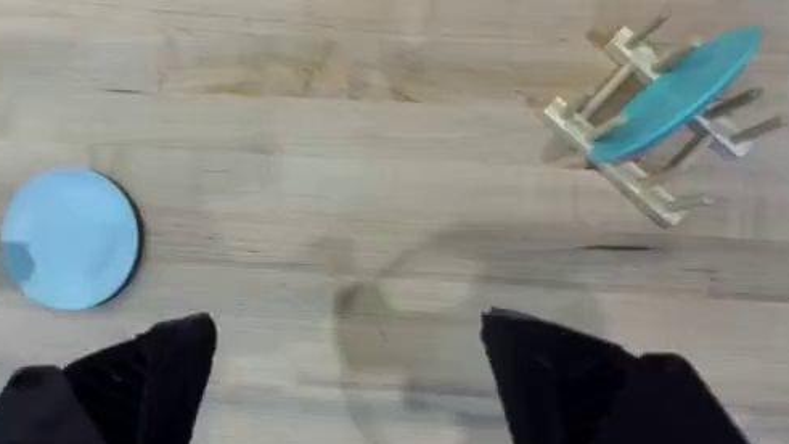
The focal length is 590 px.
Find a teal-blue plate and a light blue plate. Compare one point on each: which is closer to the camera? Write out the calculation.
Teal-blue plate: pixel (674, 94), depth ~ 36.8 cm
Light blue plate: pixel (69, 237), depth ~ 47.5 cm
Comparison: 36.8 < 47.5
Answer: teal-blue plate
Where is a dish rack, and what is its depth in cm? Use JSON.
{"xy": [646, 192], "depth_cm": 43.0}
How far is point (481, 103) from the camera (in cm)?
45.0
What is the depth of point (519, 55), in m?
0.447
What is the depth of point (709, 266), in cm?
43.8
